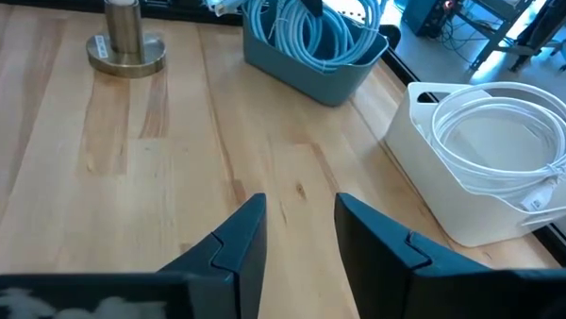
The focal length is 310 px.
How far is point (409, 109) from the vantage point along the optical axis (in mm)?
376

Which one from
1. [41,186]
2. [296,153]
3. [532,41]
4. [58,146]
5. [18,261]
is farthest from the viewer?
[532,41]

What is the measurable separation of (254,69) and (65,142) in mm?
265

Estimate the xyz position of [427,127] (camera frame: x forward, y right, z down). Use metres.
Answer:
(0.418, 0.195, -0.042)

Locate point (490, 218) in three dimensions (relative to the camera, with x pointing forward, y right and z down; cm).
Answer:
(29.6, 19.8, 5.6)

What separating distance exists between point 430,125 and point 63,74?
43.7 centimetres

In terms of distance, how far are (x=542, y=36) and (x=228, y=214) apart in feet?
12.472

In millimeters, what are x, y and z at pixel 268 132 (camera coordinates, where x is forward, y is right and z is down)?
(382, -18, -33)

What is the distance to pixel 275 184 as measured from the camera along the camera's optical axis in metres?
0.331

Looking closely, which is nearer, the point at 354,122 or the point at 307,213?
the point at 307,213

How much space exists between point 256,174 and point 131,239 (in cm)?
13.4

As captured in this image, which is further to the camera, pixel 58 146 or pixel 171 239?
pixel 58 146

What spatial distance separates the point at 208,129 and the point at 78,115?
13.7 cm

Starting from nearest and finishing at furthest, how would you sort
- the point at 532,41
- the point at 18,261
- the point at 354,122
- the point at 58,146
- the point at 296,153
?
the point at 18,261
the point at 58,146
the point at 296,153
the point at 354,122
the point at 532,41

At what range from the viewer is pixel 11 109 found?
0.309 m

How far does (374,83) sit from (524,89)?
214 mm

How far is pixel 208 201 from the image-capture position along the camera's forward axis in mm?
296

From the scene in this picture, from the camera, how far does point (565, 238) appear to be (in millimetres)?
357

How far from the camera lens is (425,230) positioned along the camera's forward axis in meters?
0.340

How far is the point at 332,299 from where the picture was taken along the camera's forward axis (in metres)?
0.263

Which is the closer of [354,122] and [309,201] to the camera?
[309,201]

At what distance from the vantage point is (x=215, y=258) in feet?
0.209

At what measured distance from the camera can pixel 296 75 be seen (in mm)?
432
